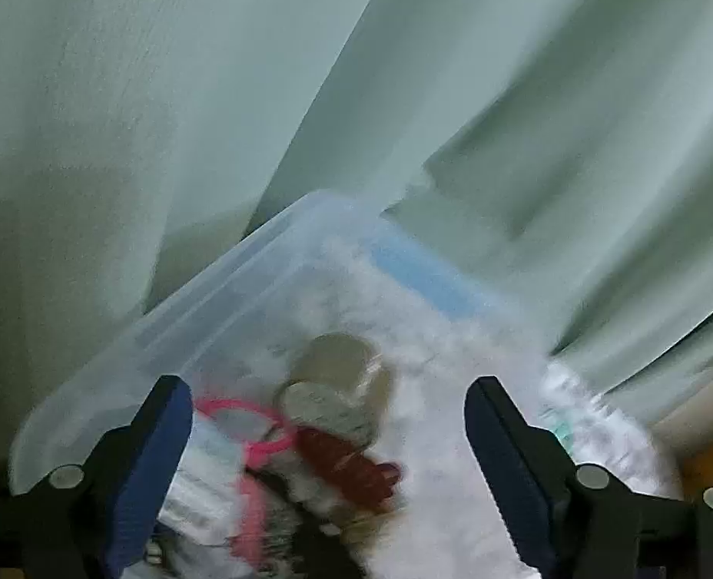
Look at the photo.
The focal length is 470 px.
Input: What depth does the camera see point (419, 30) at? Reply in plain English.
Output: From where the picture was taken, point (419, 30) is about 38.0 cm away.
Input: Between point (383, 278) and point (40, 165), what's the distance? Reply in plain English.
Output: The distance of point (383, 278) from point (40, 165) is about 25.2 cm.
Input: Point (449, 137) nearer to the lens than point (41, 463)? Answer yes or no.
Output: no
Input: So how far away from us is point (383, 278) in this picture? Reply in plain English.
Output: Point (383, 278) sits 36.2 cm from the camera.
Input: checking depth order, point (140, 464) or point (227, 256) nearer the camera? Reply in plain English.
Output: Of point (140, 464) and point (227, 256), the one in front from the camera's view is point (140, 464).
Input: Along the viewing direction, how far away is point (40, 165)? Reply in plain English.
Output: Relative to the camera, point (40, 165) sits at a depth of 18.6 cm.
